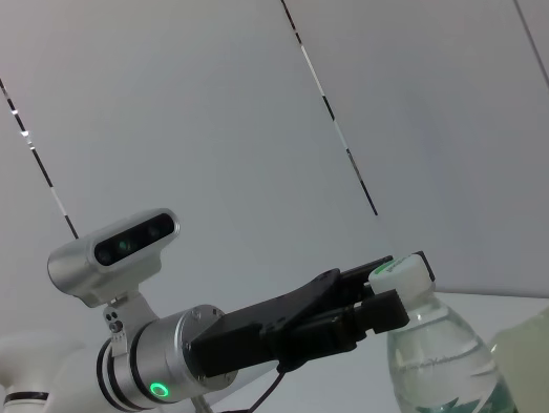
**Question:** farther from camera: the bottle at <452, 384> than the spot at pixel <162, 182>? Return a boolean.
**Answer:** False

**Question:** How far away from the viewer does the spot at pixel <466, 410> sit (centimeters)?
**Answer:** Around 33.7 cm.

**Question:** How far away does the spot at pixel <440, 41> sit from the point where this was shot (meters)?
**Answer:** Around 0.688 m.

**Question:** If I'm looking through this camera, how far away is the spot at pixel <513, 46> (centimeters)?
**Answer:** Around 60.3 cm.

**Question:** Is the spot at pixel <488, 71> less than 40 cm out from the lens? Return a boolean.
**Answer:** False

